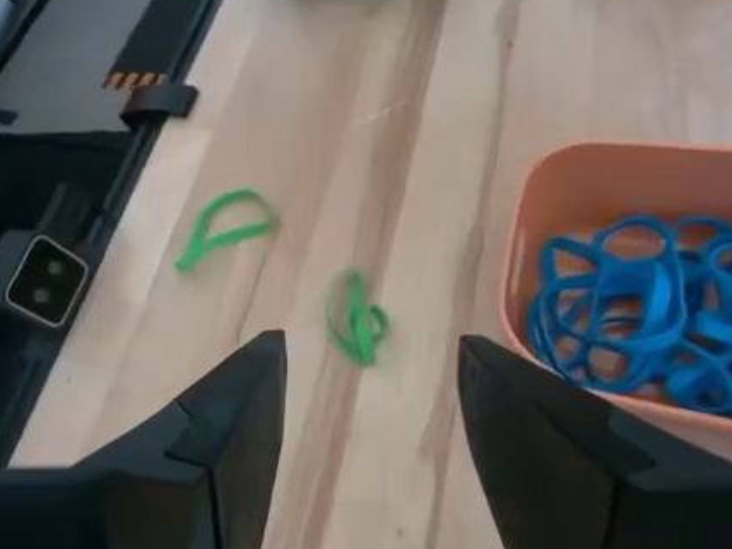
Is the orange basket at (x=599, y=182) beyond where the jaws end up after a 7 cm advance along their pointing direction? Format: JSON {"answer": true}
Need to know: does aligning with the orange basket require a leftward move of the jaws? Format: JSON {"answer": false}
